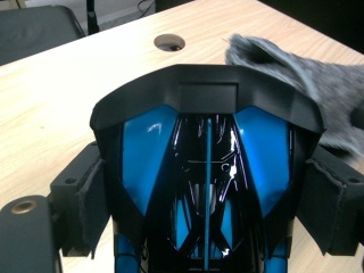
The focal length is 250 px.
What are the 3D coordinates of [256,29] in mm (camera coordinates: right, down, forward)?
(133, -192, 444)

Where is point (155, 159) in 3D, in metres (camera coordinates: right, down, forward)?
(-0.008, 0.007, 0.073)

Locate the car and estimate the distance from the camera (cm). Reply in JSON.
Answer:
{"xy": [207, 171], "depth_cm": 7.2}

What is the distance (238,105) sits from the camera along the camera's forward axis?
69 mm

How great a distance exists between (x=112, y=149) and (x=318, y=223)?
0.207 ft

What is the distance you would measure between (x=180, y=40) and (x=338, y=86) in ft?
0.966

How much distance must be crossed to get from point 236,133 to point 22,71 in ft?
1.126

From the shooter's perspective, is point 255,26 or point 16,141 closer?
point 16,141

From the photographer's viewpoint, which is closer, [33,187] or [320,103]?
[320,103]

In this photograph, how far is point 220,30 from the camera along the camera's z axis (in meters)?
0.427

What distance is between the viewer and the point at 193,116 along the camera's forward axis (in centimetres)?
7.3

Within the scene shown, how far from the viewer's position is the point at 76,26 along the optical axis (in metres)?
0.821

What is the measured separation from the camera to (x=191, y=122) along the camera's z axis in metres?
0.073

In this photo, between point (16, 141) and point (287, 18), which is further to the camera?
point (287, 18)

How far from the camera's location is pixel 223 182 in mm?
72

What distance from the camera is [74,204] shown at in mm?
62

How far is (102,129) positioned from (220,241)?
0.049 m

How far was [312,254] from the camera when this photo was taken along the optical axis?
0.218 m
